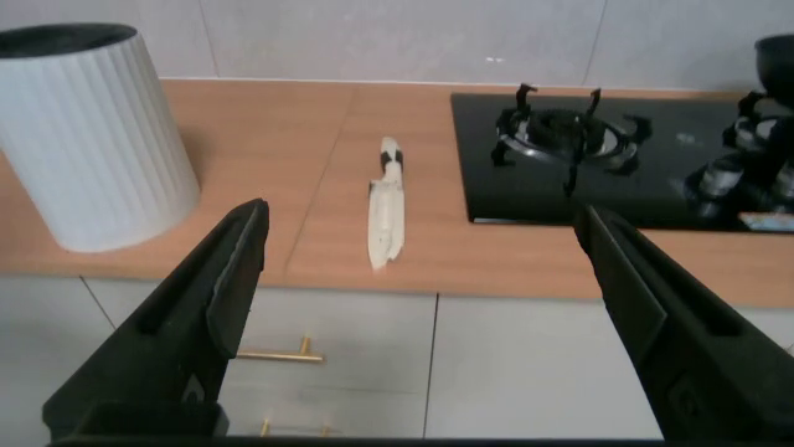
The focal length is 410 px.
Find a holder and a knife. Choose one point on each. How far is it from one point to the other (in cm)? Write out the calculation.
Holder: pixel (92, 130), depth ~ 36.4 cm
Knife: pixel (387, 217), depth ~ 46.4 cm
Difference across the image ~ 27.7 cm
Depth difference = 46.4 - 36.4 = 10.0 cm
Total distance = sqrt(difference across the image**2 + depth difference**2) = sqrt(27.7**2 + 10.0**2) = 29.4 cm
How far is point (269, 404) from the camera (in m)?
0.63
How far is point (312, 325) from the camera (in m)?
0.48
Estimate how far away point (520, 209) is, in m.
0.49
